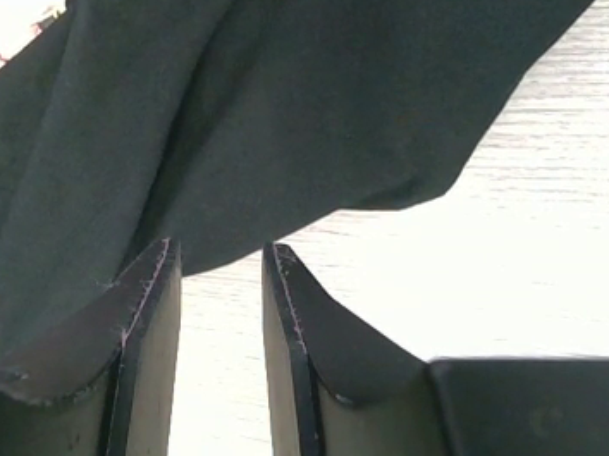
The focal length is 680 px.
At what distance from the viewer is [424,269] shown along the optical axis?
243mm

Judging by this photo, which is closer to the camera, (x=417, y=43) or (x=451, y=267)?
(x=417, y=43)

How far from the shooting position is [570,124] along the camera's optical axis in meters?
0.209

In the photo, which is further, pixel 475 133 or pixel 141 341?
pixel 475 133

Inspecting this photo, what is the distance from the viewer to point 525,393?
36 millimetres

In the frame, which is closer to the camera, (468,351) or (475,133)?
(475,133)

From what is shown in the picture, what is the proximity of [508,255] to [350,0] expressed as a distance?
100 millimetres

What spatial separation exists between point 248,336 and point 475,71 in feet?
0.461

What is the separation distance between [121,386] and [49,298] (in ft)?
0.683

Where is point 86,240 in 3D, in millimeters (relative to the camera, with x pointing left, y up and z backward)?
(81, -5, -246)

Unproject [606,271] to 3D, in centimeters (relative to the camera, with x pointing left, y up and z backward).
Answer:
(-9.5, -1.3, -22.6)

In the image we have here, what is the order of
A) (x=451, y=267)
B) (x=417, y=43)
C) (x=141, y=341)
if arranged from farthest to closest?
(x=451, y=267) → (x=417, y=43) → (x=141, y=341)

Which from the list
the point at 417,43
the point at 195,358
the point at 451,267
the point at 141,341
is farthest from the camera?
the point at 195,358

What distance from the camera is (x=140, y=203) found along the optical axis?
23.4 cm

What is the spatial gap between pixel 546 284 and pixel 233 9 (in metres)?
0.136

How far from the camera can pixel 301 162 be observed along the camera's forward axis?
21.9cm

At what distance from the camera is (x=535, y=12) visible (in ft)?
0.599

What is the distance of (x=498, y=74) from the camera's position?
191mm

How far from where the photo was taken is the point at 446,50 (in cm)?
19.2

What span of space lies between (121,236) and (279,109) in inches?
3.07

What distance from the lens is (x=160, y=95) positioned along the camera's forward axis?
214mm

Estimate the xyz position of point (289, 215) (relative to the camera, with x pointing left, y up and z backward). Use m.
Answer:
(0.005, 0.004, -0.231)

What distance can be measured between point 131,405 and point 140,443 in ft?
0.040
